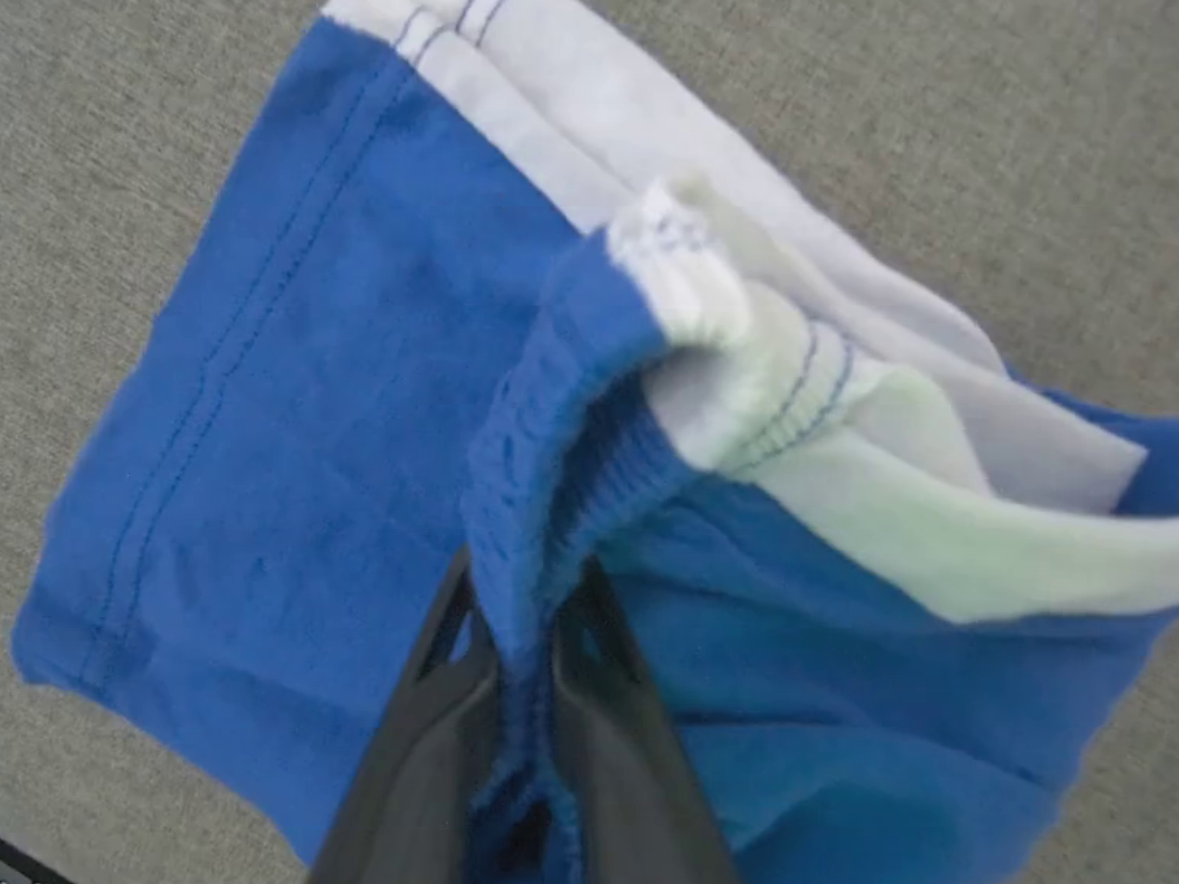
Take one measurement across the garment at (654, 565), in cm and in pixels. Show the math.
Physical size ≈ 18.6 cm
Endpoints: (165, 307), (1069, 784)
Size in the image = √((1069 − 165)² + (784 − 307)²) = 1022 px
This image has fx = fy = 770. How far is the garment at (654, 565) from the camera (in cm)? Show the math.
Distance = focal length × physical size / size in the image = 770 × 18.6 / 1022 = 14.0 cm
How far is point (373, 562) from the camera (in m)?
0.150
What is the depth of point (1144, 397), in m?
0.154
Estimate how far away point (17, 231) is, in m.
0.159
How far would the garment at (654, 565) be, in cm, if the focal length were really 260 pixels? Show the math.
Distance = focal length × physical size / size in the image = 260 × 18.6 / 1022 = 4.7 cm
